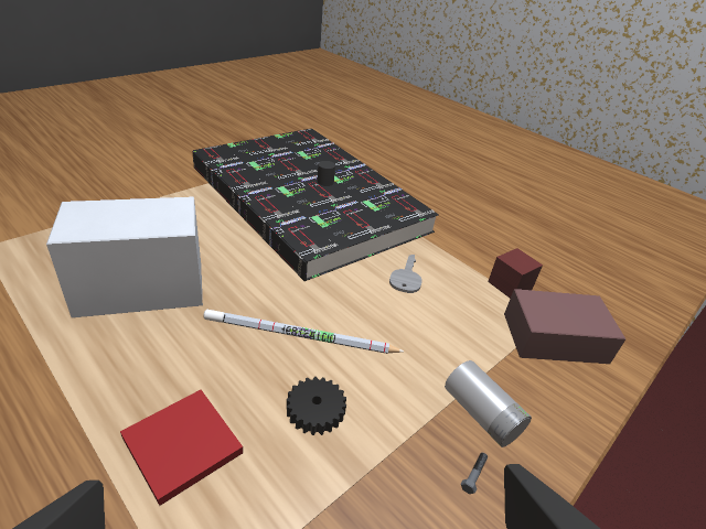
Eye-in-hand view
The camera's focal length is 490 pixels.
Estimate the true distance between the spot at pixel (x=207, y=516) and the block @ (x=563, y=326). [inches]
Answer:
about 10.3 in
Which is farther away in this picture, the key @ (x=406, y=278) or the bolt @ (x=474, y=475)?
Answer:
the key
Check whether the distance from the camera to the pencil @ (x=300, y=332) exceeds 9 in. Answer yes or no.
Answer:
yes
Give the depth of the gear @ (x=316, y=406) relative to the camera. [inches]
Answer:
about 11.8 in
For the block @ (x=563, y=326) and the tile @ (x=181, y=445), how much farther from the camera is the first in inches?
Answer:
about 3.2 in
